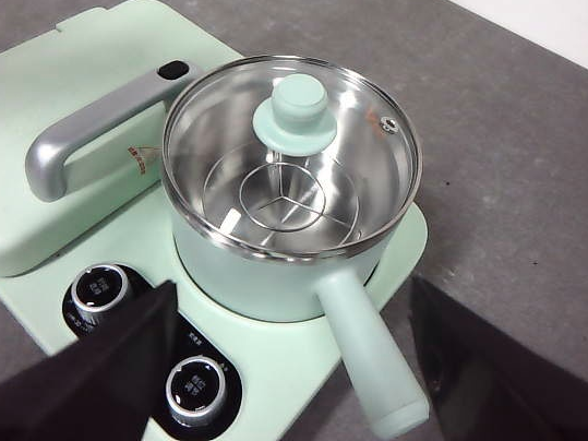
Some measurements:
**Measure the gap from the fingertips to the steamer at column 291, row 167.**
I'd put it at 0.190 meters.

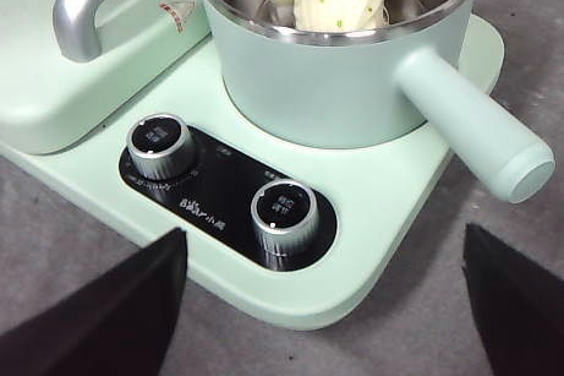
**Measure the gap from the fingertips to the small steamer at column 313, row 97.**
I'd put it at 0.168 meters.

